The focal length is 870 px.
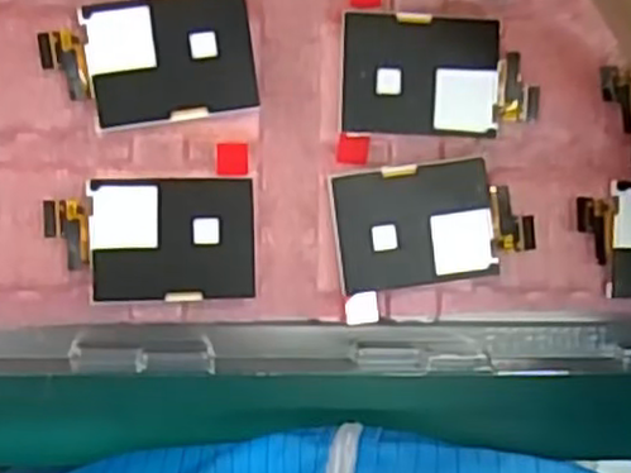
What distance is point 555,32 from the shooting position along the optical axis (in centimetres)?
26.8

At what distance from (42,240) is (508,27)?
150 millimetres

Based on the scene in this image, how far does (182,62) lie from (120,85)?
0.73 inches

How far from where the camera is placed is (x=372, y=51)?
253 mm

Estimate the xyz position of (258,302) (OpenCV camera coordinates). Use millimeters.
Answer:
(-17, 20, 256)

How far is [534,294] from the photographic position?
0.894ft

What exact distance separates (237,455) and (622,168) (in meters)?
0.145

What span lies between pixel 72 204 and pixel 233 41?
6.4cm

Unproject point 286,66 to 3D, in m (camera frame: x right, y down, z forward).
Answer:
(-0.009, -0.050, 0.255)

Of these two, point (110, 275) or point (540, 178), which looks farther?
point (540, 178)

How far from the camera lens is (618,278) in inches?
10.92

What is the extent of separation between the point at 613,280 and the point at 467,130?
0.065m

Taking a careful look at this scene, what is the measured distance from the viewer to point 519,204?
27.1cm

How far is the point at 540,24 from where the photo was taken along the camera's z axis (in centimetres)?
26.7

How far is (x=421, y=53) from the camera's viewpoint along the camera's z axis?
25.6 cm

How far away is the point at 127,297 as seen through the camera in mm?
243

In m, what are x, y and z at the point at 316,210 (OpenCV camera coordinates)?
(0.000, -0.008, 0.260)

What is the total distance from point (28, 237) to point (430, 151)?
0.120m

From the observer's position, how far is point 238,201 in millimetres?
247

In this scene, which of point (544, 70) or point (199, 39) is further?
point (544, 70)

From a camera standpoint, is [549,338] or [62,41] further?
[549,338]
